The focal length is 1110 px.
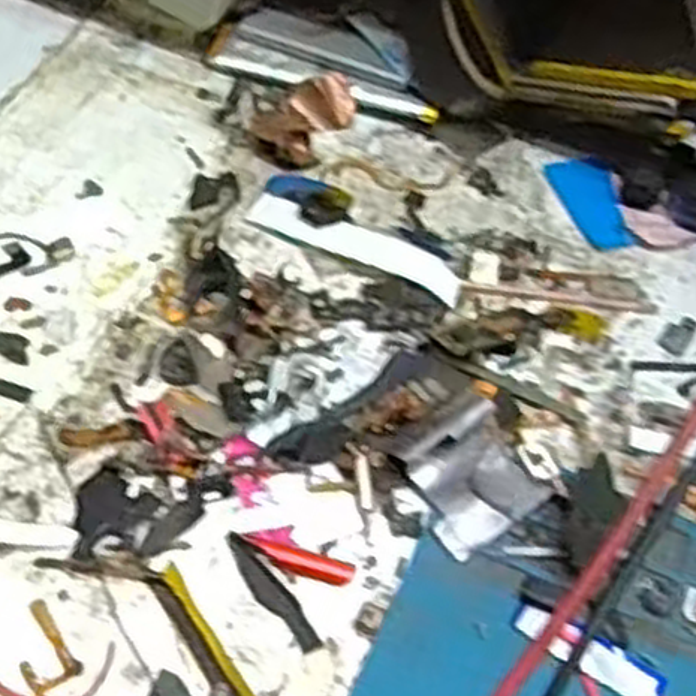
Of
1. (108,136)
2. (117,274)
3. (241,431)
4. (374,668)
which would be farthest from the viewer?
(108,136)

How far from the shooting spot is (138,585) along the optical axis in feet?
0.910

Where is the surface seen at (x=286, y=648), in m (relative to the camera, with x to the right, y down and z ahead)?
(-0.015, 0.073, 0.271)

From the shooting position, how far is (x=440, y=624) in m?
0.277

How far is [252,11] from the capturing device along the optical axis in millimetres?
392

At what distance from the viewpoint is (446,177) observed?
0.374 meters

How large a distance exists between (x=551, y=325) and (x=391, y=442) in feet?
0.228

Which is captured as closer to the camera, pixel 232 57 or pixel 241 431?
pixel 241 431

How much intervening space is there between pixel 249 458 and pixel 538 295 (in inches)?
4.18

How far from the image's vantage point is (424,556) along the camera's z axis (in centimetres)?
28.8

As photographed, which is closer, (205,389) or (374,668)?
(374,668)

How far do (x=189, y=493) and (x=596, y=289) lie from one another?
0.143 metres

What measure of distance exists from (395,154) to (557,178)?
0.180ft

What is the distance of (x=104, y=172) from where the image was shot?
1.194 ft

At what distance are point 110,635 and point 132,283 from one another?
11.2 cm

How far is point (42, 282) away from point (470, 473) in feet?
0.460

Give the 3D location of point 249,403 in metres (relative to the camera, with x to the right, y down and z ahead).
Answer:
(-0.028, 0.015, 0.309)

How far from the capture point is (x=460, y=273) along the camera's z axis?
0.345 metres

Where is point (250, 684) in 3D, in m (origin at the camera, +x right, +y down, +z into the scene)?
(-0.023, 0.079, 0.264)

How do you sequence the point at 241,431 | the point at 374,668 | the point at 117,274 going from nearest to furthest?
the point at 374,668
the point at 241,431
the point at 117,274

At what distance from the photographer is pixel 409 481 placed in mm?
299

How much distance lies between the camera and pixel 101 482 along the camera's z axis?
29.3cm

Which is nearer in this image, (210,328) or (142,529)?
(142,529)
